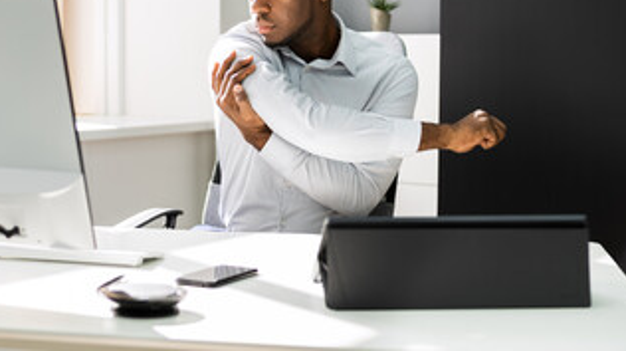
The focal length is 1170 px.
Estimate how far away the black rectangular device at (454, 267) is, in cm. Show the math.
Opposite edges: (316, 262), (589, 259)
Physical span parallel to the image plane ≈ 36.0 cm
Span in the image = sqrt((589 - 316)^2 + (262 - 259)^2) = 273 px
Distance = focal length * physical span / span in the image = 1170 * 36.0 / 273 = 154.3 cm
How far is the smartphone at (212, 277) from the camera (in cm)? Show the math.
Opposite edges: (179, 285), (256, 268)
Physical span parallel to the image plane ≈ 11.9 cm
Span in the image = sqrt((256 - 179)^2 + (285 - 268)^2) = 79 px
Distance = focal length * physical span / span in the image = 1170 * 11.9 / 79 = 176.2 cm
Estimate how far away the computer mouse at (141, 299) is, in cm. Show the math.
Opposite edges: (99, 291), (185, 294)
Physical span parallel to the image plane ≈ 11.2 cm
Span in the image = sqrt((185 - 99)^2 + (294 - 291)^2) = 86 px
Distance = focal length * physical span / span in the image = 1170 * 11.2 / 86 = 152.4 cm
